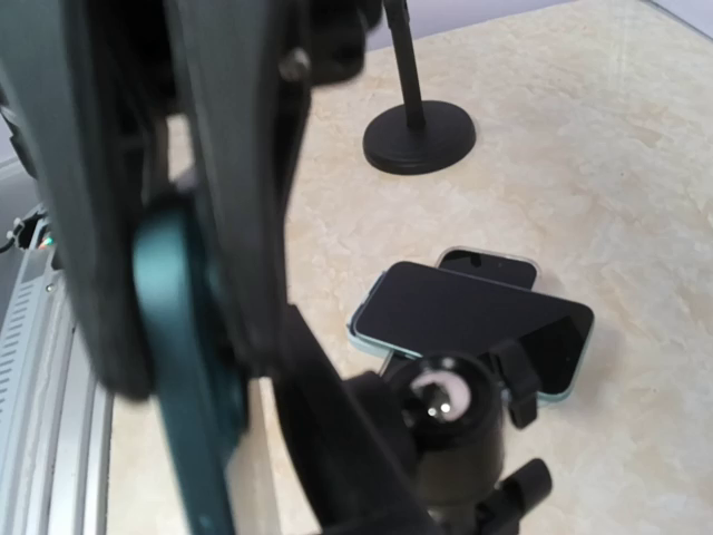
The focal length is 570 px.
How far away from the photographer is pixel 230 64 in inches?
2.72

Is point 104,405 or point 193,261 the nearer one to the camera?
point 193,261

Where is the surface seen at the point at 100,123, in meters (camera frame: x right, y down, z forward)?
(-0.032, -0.018, 0.067)

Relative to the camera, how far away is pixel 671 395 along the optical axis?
1.052 feet

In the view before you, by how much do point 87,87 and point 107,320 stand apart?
0.096ft

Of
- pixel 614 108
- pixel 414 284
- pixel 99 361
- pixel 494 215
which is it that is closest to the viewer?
pixel 99 361

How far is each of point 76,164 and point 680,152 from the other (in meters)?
0.533

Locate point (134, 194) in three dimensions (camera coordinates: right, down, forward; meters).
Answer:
(-0.028, -0.009, 0.070)

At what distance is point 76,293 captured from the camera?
0.063 metres

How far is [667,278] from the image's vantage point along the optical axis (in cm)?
38.2

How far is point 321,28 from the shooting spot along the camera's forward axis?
0.119m

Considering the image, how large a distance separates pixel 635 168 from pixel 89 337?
0.504m

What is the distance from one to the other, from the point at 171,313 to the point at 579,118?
55.4 cm

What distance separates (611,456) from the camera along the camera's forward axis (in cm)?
30.5

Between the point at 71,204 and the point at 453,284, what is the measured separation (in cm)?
33.2

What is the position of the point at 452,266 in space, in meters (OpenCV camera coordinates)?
(0.072, -0.001, 0.400)

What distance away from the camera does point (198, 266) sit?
6.8 cm

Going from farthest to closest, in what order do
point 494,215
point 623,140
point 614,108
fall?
1. point 614,108
2. point 623,140
3. point 494,215

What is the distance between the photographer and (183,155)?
0.648m

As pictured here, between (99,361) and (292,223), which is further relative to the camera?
(292,223)

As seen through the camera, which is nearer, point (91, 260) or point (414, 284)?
point (91, 260)

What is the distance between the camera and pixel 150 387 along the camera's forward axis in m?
0.069

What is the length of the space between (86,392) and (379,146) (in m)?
0.345
